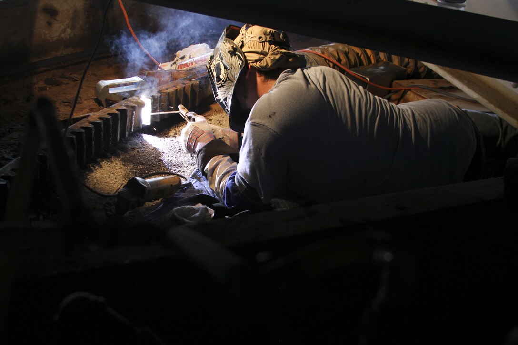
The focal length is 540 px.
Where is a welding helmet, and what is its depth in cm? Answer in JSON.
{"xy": [243, 54], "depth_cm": 193.8}
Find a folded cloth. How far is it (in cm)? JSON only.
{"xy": [193, 213], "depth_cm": 199.1}
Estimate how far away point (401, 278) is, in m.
1.256
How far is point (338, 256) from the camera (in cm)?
122.3
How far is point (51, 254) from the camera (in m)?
1.181
